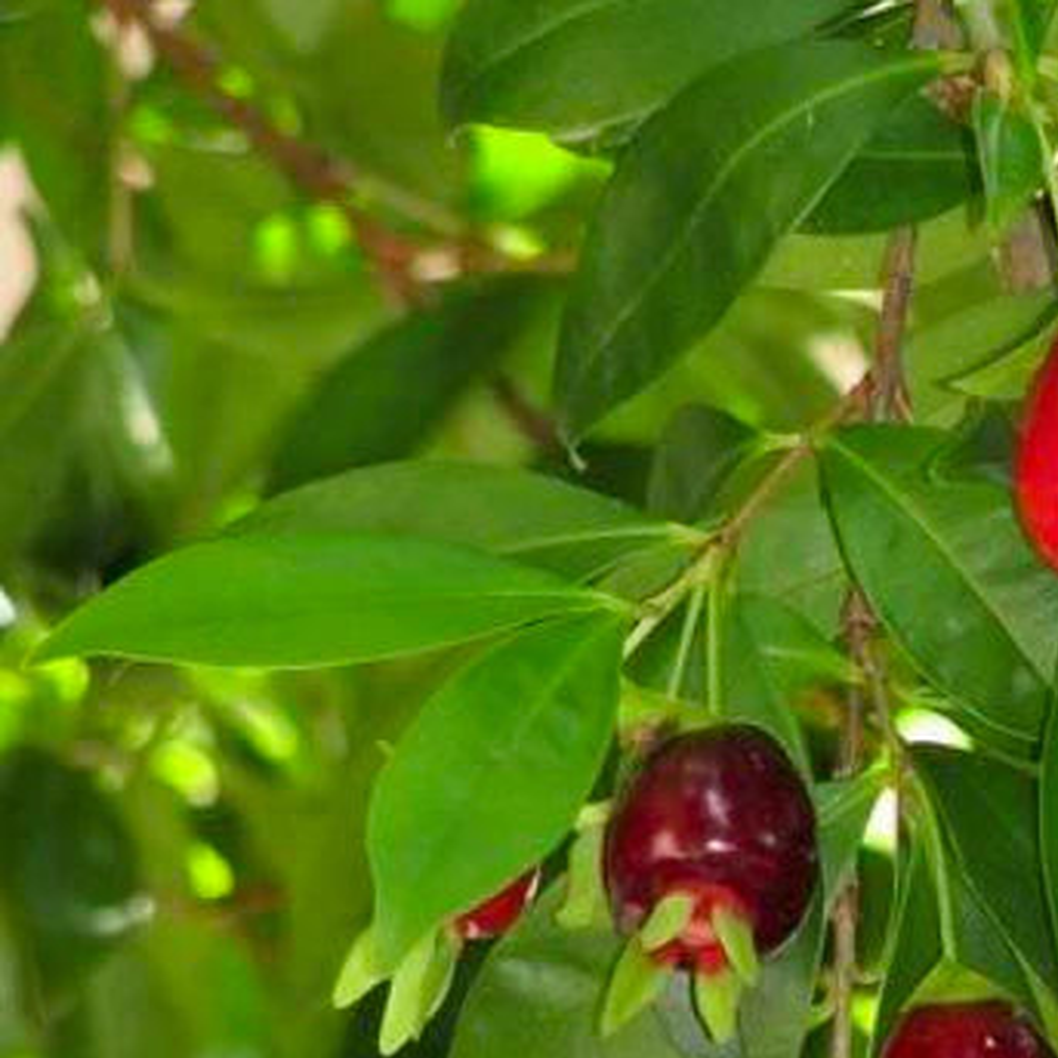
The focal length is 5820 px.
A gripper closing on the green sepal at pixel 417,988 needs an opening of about 5 millimeters.
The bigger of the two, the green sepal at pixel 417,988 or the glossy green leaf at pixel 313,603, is the glossy green leaf.
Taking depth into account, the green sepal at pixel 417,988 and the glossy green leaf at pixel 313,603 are 33 millimeters apart.
